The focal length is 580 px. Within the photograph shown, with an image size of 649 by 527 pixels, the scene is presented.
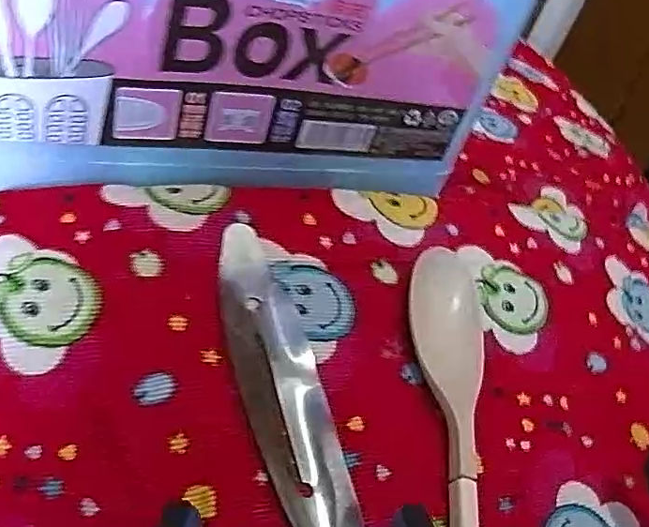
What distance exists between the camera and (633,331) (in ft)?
0.675

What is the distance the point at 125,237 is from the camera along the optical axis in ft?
0.512

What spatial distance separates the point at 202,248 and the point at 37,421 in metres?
0.067

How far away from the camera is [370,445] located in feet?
0.464

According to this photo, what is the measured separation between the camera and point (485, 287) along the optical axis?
193 millimetres

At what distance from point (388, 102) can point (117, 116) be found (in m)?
0.085

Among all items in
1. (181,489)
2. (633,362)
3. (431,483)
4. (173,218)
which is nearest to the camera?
(181,489)

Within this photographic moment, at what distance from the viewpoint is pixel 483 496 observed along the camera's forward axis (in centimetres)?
14.0

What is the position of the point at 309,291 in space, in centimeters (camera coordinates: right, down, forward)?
(-0.4, 0.8, 17.0)

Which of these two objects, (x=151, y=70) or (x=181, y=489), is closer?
(x=181, y=489)

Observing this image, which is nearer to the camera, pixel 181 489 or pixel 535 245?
pixel 181 489

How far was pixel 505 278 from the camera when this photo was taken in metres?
0.196

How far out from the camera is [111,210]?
161mm

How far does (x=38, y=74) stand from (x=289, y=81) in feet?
0.239

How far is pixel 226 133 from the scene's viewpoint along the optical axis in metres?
0.177

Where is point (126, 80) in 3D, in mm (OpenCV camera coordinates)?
(-55, -54, 153)

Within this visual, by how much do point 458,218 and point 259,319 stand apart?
0.292 ft

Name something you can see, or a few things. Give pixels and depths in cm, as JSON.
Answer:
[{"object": "steel knife", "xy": [285, 400], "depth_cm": 13.9}, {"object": "cream spoon", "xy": [454, 343], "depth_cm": 16.6}]
